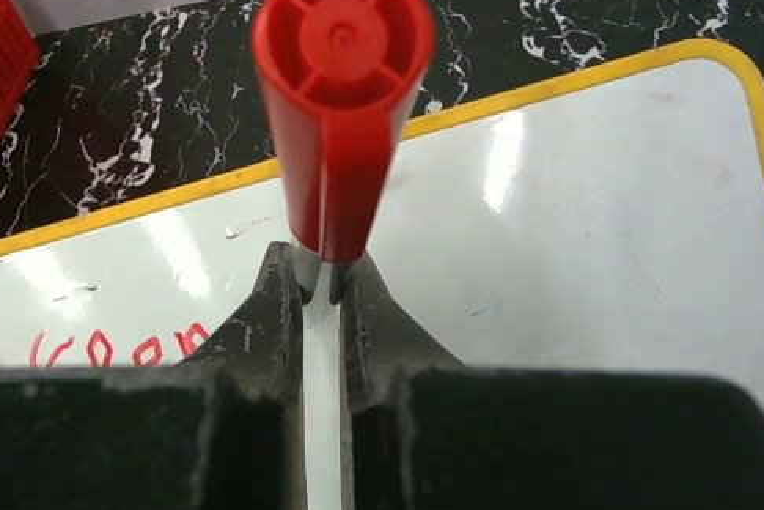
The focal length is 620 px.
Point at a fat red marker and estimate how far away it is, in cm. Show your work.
Position in the image: (343, 32)
Opposite edges: (263, 98), (397, 144)
Span in the image = sqrt((397 - 263)**2 + (144 - 98)**2) = 142 px
Real span ~ 1.2 cm
Depth = focal length * real span / span in the image = 620 * 1.2 / 142 = 5.2 cm
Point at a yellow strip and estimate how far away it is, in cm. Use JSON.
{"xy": [684, 51], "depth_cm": 17.8}
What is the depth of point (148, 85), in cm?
51.8
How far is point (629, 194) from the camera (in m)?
0.183
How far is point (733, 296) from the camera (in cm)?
18.4
